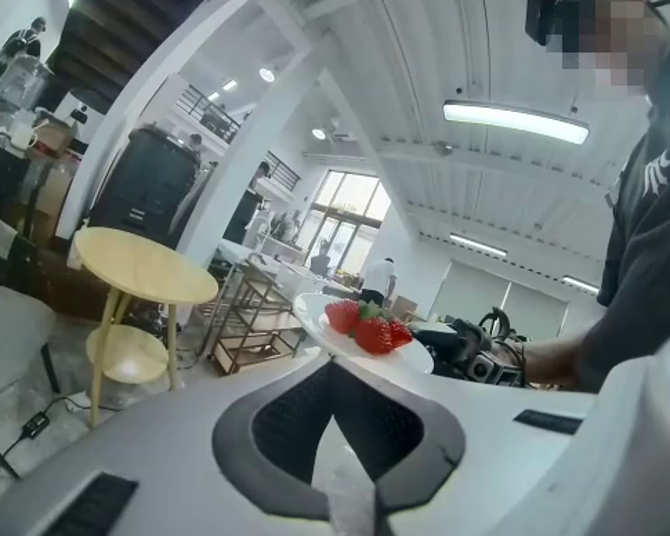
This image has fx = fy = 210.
Looking through the camera, the surface at <183, 220> is about 1.62 m away.
Seen from the camera, the surface at <214, 147> lies at a depth of 5.01 m.
Measured from the camera, the farther of the surface at <433, 125> and the surface at <514, 275> is the surface at <514, 275>.
distance from the surface at <390, 171> to the surface at <433, 125> is roughly 1.16 m
Along the camera's viewing axis, the surface at <496, 263> is 4.45 m out.
Of the surface at <267, 278> and the surface at <390, 171>, the one with the larger depth is the surface at <390, 171>.
From the surface at <514, 275> to the surface at <183, 220> it is 6.34 m.
